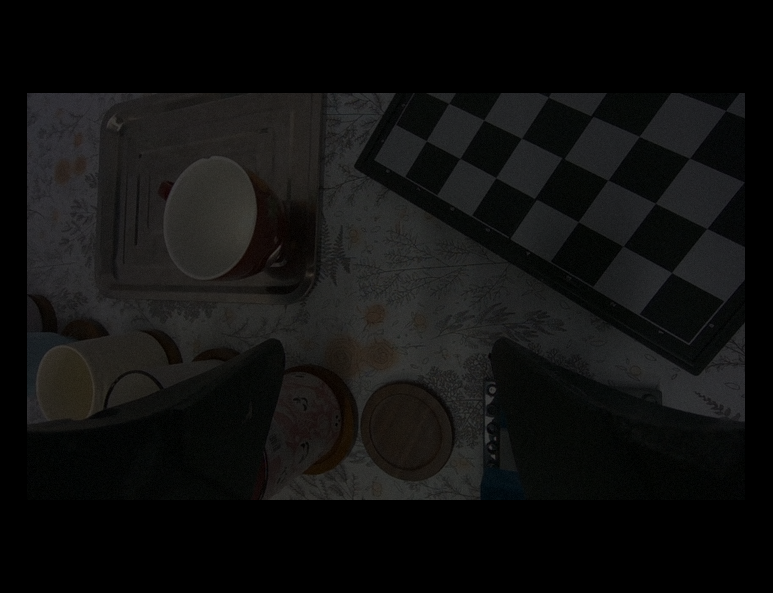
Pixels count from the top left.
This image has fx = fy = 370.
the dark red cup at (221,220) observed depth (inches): 15
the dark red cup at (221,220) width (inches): 5
